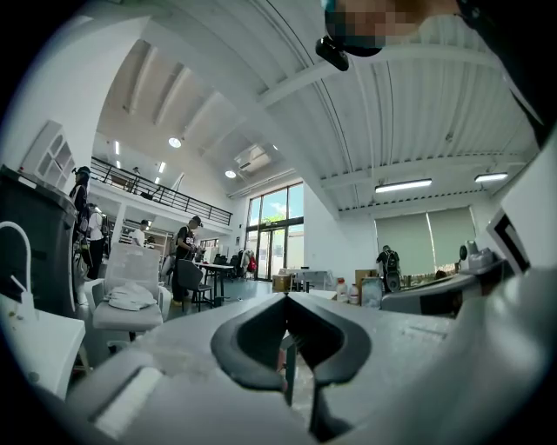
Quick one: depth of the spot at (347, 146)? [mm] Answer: 1676 mm.
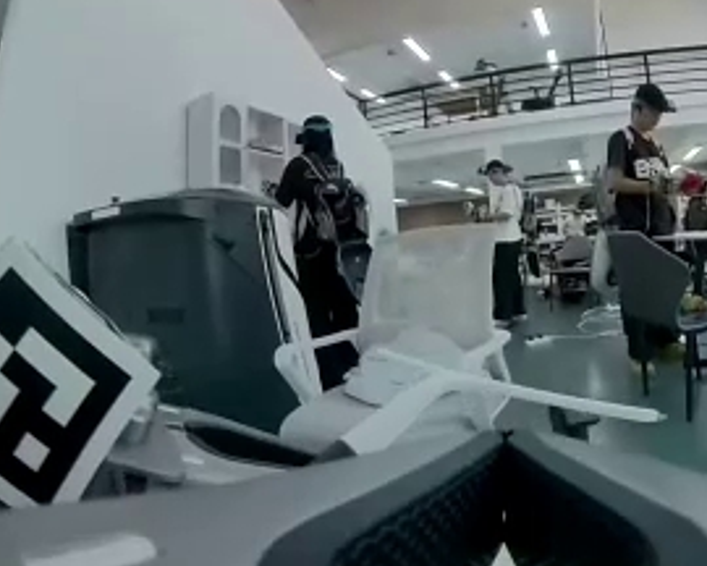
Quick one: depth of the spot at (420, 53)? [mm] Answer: 6200 mm.
